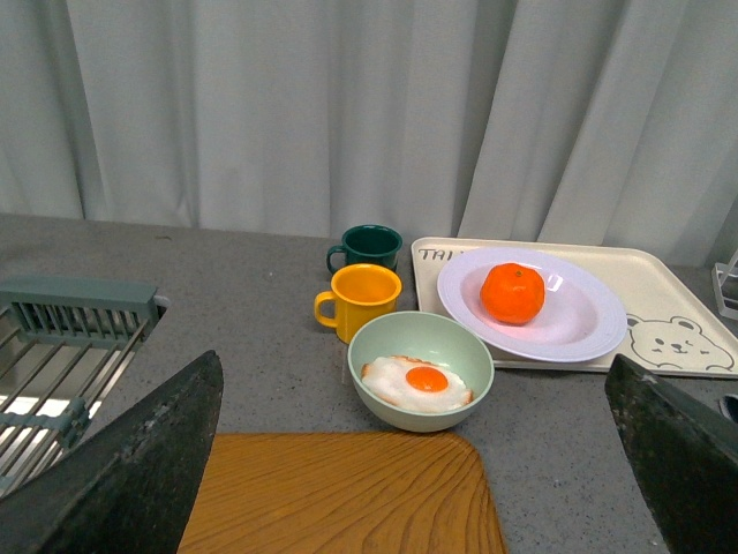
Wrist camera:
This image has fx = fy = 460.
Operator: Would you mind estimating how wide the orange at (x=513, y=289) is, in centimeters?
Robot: 7.1 centimeters
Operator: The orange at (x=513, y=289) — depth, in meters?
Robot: 0.528 meters
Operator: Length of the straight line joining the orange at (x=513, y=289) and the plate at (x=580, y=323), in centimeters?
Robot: 10.7 centimeters
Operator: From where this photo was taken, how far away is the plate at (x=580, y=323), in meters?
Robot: 0.560 meters
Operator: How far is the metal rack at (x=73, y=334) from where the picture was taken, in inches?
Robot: 23.6 inches
